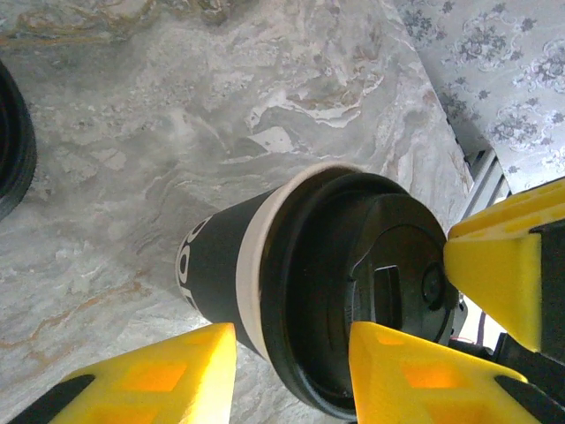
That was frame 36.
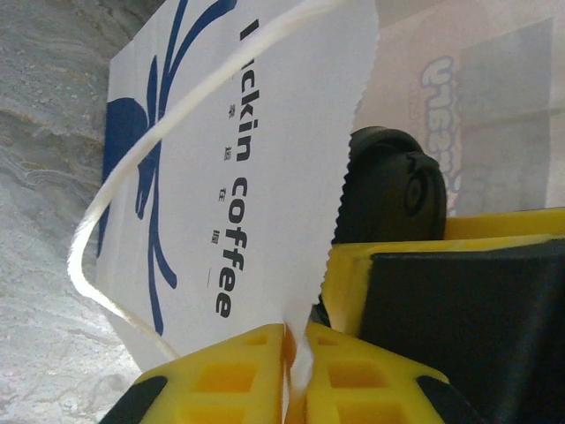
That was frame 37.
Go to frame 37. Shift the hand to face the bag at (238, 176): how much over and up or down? The offset is 1.9 cm left and 2.9 cm up.
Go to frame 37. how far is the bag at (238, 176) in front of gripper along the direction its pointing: The bag at (238, 176): 5.0 cm.
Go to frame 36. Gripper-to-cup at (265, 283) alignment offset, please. Shift it 0.8 cm left and 0.6 cm up.
